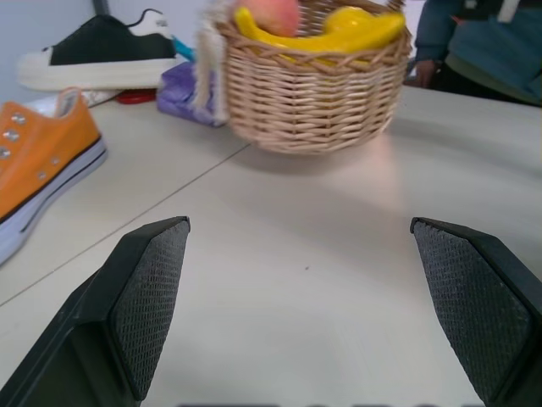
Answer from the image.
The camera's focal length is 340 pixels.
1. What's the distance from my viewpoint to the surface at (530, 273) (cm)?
Close to 6.6 centimeters.
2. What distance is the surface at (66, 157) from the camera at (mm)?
I'd estimate 321 millimeters.
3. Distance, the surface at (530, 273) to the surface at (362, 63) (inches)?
Straight line: 10.1 inches.
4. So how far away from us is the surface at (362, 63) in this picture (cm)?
Close to 28.2 centimeters.
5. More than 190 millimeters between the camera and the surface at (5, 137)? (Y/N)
Y
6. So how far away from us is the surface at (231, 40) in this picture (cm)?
Approximately 28.3 centimeters.
